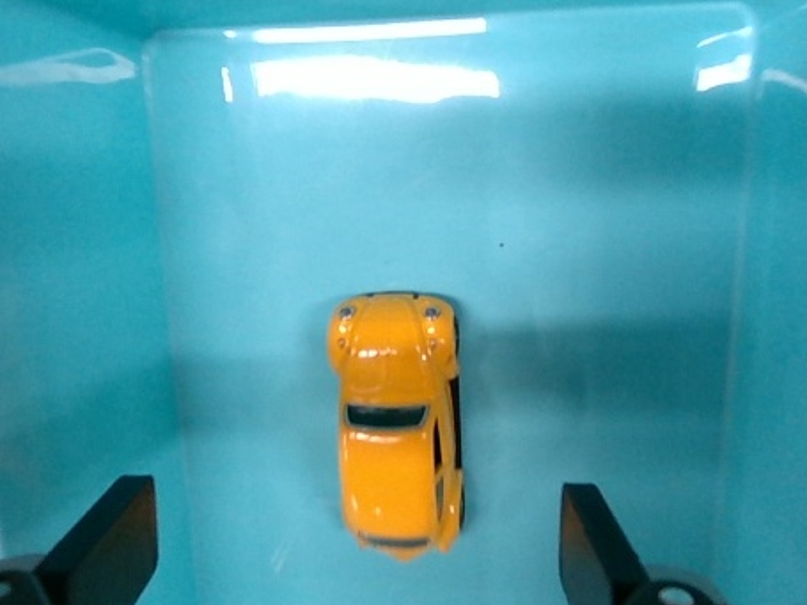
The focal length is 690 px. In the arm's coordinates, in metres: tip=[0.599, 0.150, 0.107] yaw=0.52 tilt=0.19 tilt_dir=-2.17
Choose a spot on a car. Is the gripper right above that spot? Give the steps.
Car: at (398, 446)
Going straight down, the gripper lands at: (411, 400)
Offset right in the image ≈ -0.003 m
Offset up in the image ≈ -0.014 m
Image right, in the arm's axes = (cos(yaw), sin(yaw)) = (cos(0.52), sin(0.52)) = (0.868, 0.497)
Image up, in the arm's axes = (-sin(yaw), cos(yaw)) = (-0.497, 0.868)
Move = offset right × image right + offset up × image up = -0.003 × (0.868, 0.497) + (-0.014) × (-0.497, 0.868) = (0.004, -0.014) m
Goal = tip + move = (0.599, 0.150) + (0.004, -0.014) = (0.603, 0.136) m
Length of the move = √(0.004² + (-0.014)²) = 0.015 m
Lined up (within 0.02 m)? 0.015 < 0.02, so yes
